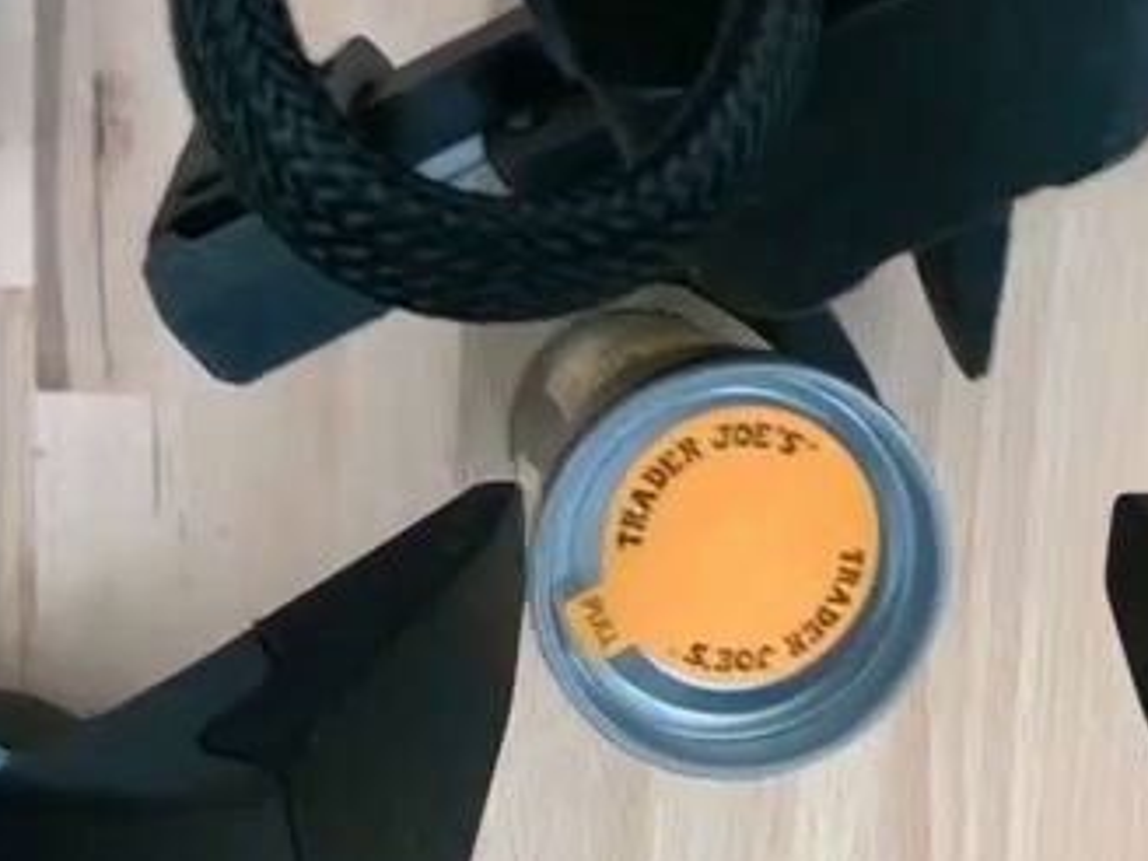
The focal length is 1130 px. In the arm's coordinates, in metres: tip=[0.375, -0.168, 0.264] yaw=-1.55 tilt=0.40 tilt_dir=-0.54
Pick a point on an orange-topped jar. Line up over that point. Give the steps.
Orange-topped jar: at (736, 579)
Where the gripper would land: (776, 503)
Error right in the picture ≈ -0.004 m
Error up in the picture ≈ -0.008 m
Picture right, in the arm's axes = (cos(yaw), sin(yaw)) = (cos(-1.55), sin(-1.55)) = (0.021, -1.000)
Picture up, in the arm's axes = (-sin(yaw), cos(yaw)) = (1.000, 0.021)
Move = error right · picture right + error up · picture up = -0.004 · (0.021, -1.000) + (-0.008) · (1.000, 0.021) = (-0.008, 0.004) m
Goal = tip + move = (0.375, -0.168) + (-0.008, 0.004) = (0.367, -0.164) m
Length of the move = √((-0.008)² + 0.004²) = 0.009 m
Lined up to begin with (within 0.02 m)? 0.009 < 0.02, so yes
